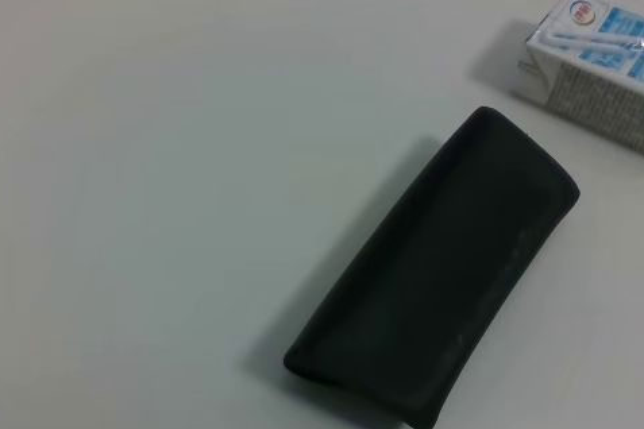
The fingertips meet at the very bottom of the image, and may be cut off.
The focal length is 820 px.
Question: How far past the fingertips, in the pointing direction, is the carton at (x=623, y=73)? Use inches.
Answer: 13.7

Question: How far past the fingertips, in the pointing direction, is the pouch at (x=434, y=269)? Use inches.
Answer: 9.7

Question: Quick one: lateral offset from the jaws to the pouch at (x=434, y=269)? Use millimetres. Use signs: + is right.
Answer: 65

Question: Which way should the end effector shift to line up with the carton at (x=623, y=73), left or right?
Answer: right

